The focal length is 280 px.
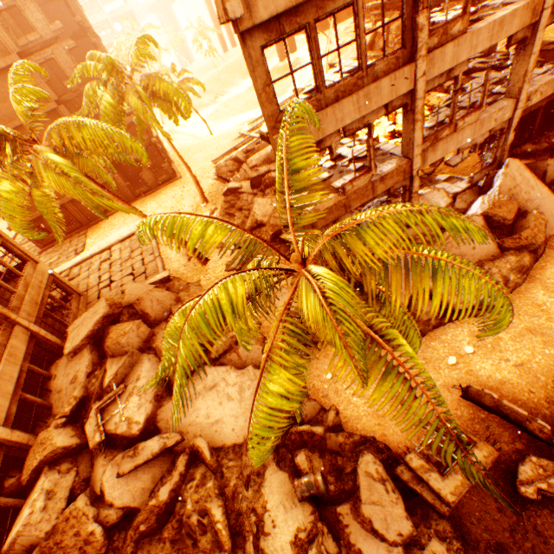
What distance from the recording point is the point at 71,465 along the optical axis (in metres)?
9.09

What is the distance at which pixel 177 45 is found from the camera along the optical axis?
213 feet

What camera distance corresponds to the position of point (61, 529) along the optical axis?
7566mm

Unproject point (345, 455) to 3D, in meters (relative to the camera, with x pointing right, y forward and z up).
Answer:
(2.15, 8.66, -5.59)

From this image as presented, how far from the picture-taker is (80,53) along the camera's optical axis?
91.1 ft

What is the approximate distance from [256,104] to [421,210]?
5339 centimetres

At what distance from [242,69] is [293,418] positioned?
245 ft

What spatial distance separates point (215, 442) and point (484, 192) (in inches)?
598

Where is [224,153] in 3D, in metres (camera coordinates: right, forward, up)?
(-5.49, 29.03, 12.93)

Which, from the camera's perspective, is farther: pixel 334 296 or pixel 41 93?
pixel 41 93

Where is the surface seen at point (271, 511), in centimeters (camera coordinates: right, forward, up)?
(-15, 750, -634)

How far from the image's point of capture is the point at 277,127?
7707mm

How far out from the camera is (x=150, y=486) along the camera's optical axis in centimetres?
861

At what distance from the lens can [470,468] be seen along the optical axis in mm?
3590

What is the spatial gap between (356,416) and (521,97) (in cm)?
1351

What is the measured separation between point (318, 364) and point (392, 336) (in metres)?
7.94

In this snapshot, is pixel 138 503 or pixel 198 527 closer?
pixel 198 527

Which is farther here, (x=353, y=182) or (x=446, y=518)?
(x=353, y=182)

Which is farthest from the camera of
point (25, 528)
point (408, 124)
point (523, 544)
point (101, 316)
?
point (101, 316)

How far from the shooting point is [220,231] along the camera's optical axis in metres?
4.13

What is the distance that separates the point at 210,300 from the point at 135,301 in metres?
10.9

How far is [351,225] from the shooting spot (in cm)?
362

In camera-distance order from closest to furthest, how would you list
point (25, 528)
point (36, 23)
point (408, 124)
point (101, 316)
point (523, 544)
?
point (523, 544) < point (25, 528) < point (408, 124) < point (101, 316) < point (36, 23)
